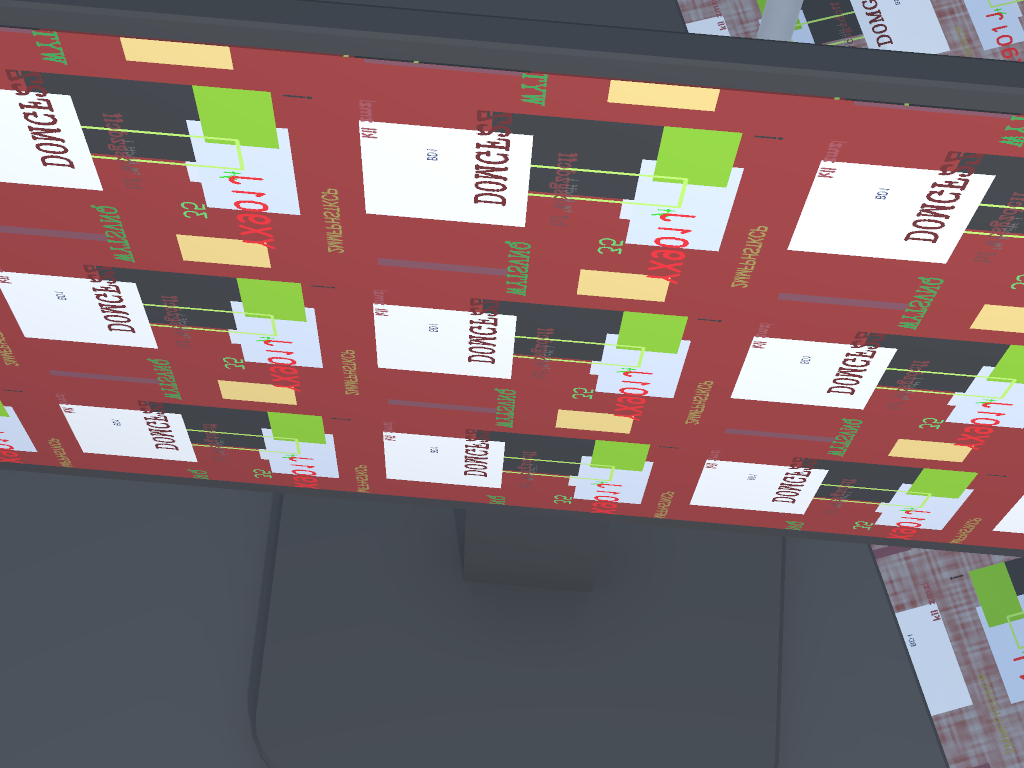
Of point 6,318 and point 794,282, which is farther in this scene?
point 6,318

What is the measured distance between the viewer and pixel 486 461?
0.68 metres

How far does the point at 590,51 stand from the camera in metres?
0.43

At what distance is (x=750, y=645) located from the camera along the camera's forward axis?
85.6 cm

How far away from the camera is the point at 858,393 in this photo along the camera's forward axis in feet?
1.95

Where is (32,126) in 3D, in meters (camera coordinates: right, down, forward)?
(-0.113, -0.061, 0.478)

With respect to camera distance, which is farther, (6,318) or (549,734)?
(549,734)

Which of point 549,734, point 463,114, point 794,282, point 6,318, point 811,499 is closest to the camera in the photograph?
point 463,114

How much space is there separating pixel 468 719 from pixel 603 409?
25.6cm

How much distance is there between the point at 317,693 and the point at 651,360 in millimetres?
316

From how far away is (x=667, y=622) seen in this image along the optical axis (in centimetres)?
85.8

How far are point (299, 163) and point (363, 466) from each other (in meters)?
0.23

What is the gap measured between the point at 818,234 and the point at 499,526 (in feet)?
1.02

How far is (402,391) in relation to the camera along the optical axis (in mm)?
624

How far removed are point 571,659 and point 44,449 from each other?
255mm

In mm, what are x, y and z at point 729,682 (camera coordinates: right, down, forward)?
(91, 125, 850)

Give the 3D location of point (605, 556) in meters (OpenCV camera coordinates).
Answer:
(0.040, 0.074, 0.867)

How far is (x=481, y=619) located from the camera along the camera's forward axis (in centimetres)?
85.6

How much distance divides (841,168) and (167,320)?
0.21m

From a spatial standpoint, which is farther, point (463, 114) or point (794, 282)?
point (794, 282)

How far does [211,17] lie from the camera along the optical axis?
428 mm

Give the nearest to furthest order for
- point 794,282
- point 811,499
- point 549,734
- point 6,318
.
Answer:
point 794,282 → point 6,318 → point 811,499 → point 549,734

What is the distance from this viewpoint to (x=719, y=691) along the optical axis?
848 mm
